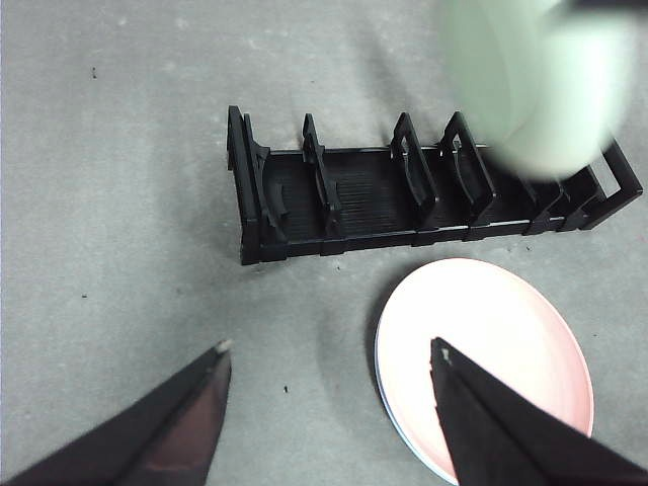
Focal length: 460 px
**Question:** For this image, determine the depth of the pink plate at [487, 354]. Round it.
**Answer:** 43 cm

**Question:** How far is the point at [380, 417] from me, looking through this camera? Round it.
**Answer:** 39 cm

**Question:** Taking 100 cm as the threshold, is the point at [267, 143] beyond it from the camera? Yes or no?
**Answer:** no

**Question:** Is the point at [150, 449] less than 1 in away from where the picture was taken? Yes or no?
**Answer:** no

